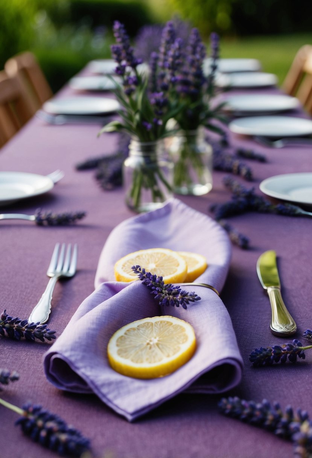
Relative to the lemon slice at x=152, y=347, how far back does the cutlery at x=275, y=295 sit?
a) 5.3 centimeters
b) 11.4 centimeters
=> b) 11.4 centimeters
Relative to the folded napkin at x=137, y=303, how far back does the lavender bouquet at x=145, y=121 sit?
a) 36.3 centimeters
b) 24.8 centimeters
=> b) 24.8 centimeters
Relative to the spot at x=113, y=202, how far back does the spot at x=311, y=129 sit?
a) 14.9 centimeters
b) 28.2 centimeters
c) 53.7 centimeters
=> b) 28.2 centimeters
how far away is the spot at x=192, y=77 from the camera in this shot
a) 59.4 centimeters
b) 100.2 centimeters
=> b) 100.2 centimeters
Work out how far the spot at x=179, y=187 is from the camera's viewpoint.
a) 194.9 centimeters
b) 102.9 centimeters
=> b) 102.9 centimeters
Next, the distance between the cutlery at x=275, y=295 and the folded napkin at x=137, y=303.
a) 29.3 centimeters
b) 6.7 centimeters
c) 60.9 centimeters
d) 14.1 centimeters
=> d) 14.1 centimeters
